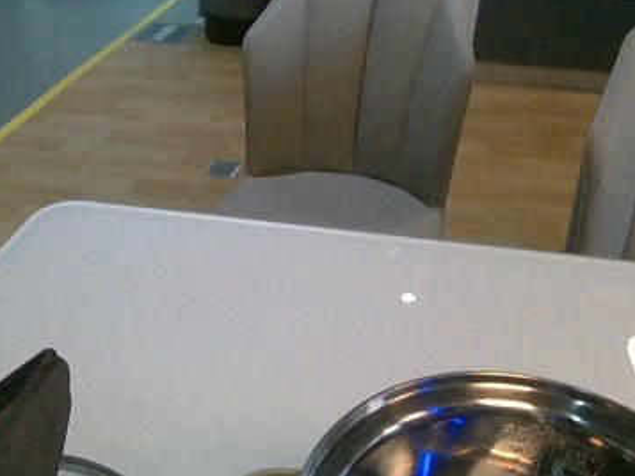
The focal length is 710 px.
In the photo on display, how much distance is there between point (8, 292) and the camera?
2.359 feet

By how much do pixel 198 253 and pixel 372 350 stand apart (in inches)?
9.65

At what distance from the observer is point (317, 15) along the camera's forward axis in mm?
1370

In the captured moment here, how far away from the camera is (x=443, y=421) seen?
39.3 centimetres

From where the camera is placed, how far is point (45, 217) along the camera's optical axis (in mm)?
855

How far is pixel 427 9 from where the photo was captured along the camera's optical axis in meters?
1.29

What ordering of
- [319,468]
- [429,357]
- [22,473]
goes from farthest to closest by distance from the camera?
[429,357] > [319,468] > [22,473]

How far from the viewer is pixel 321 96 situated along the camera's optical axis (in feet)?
4.76

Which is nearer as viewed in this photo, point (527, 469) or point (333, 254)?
point (527, 469)

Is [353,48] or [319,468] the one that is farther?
[353,48]

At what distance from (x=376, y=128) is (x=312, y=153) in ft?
0.51

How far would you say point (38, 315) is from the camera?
685 millimetres

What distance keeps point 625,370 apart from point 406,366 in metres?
0.20

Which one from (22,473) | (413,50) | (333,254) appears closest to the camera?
(22,473)

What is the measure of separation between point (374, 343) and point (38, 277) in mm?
361

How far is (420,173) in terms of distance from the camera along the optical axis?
1.45 meters

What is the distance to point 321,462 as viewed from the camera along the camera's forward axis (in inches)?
14.14

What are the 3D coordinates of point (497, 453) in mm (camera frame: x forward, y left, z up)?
(405, -101, -122)

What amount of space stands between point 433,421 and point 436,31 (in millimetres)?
1028

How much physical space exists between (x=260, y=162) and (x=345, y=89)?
24.8 cm

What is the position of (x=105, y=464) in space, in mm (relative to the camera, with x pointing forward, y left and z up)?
(528, 159, -170)

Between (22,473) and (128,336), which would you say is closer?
(22,473)

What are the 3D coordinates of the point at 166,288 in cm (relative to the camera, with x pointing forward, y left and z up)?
(73.4, 15.7, -5.3)
